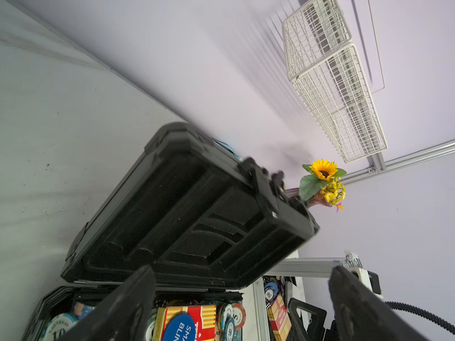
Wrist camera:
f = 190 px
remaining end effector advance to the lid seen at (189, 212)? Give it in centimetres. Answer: 9.5 cm
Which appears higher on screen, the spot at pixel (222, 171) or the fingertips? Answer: the spot at pixel (222, 171)
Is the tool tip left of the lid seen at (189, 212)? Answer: nope
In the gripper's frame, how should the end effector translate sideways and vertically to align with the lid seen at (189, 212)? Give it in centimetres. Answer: 5.8 cm left; 4.0 cm down
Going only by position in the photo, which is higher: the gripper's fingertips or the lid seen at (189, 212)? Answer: the lid seen at (189, 212)
